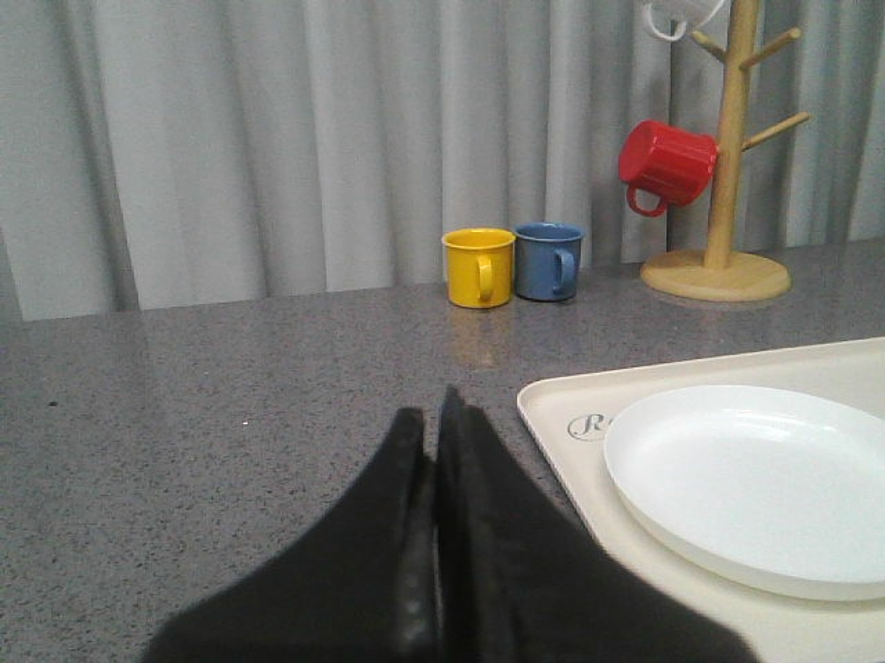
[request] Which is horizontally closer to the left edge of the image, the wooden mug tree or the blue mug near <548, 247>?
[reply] the blue mug
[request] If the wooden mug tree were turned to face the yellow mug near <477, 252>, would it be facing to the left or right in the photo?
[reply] left
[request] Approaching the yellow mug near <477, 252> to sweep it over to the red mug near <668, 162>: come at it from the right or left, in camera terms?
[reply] left
